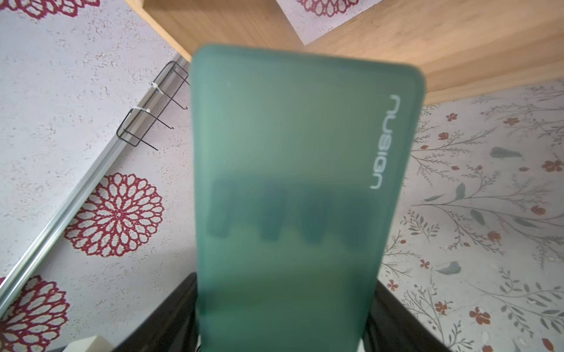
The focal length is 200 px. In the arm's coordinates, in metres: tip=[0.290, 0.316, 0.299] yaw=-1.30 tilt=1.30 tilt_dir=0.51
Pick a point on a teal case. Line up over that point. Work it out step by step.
Teal case: at (304, 123)
Where the gripper would land: (280, 284)
Error right in the picture ≈ 0.049 m
Error up in the picture ≈ 0.024 m
Picture right, in the arm's axes = (cos(yaw), sin(yaw)) = (cos(-1.30), sin(-1.30)) = (0.267, -0.964)
Picture up, in the arm's axes = (-sin(yaw), cos(yaw)) = (0.964, 0.267)
Move = error right * picture right + error up * picture up = 0.049 * (0.267, -0.964) + 0.024 * (0.964, 0.267) = (0.036, -0.041) m
Target = tip + move = (0.290, 0.316) + (0.036, -0.041) = (0.326, 0.275) m
Distance to move = sqrt(0.036^2 + (-0.041)^2) = 0.055 m
Lined up to begin with (within 0.02 m)? 0.055 >= 0.02, so no
